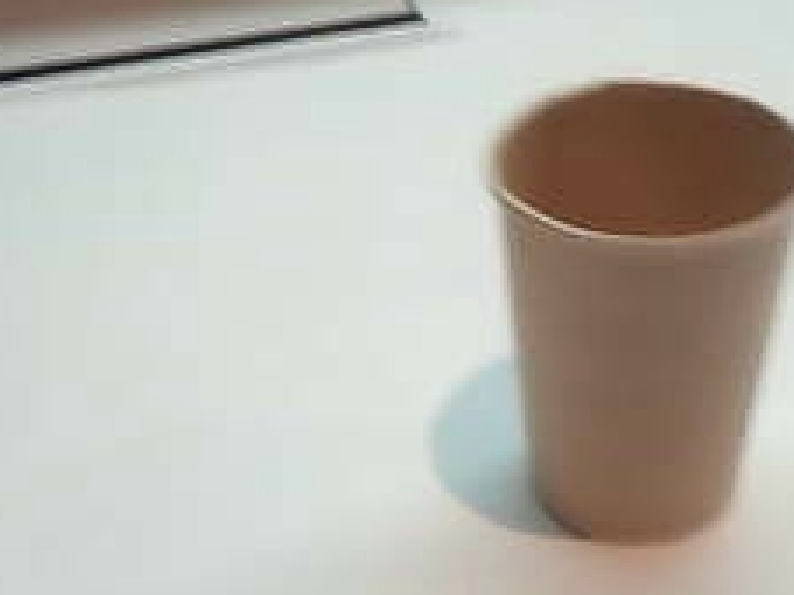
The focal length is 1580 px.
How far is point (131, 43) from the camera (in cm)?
61.2
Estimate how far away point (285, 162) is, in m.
0.53
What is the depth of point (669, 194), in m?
0.38
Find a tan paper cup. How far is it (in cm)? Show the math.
Location: (645, 197)
Endpoints: (563, 521), (672, 87)
Apparent span = √((672 - 563)² + (521 - 87)²) = 447 px
Real span ≈ 10.6 cm
Distance = focal length · real span / apparent span = 1580 · 10.6 / 447 = 37.5 cm
